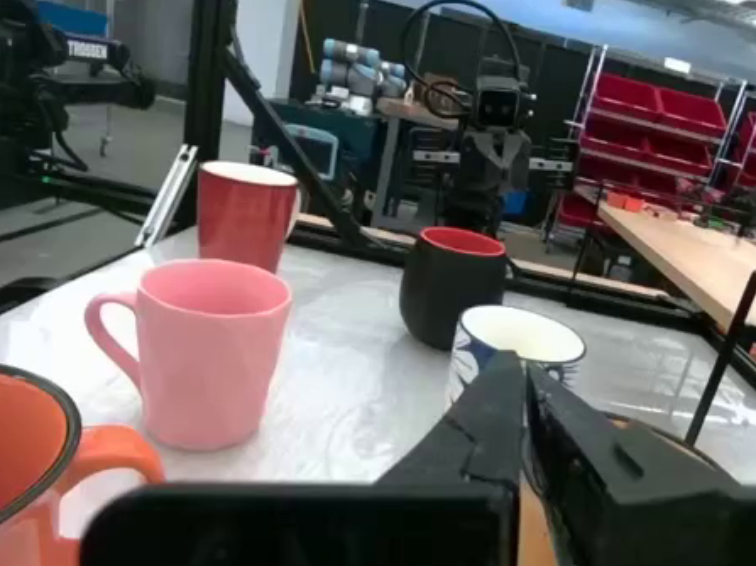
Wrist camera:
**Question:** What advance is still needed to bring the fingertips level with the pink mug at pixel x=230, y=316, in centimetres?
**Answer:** Roughly 18 cm.

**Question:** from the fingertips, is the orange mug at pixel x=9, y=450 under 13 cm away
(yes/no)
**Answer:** No.

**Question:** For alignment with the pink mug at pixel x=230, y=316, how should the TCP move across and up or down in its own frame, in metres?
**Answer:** 0.14 m left / 0.07 m down.

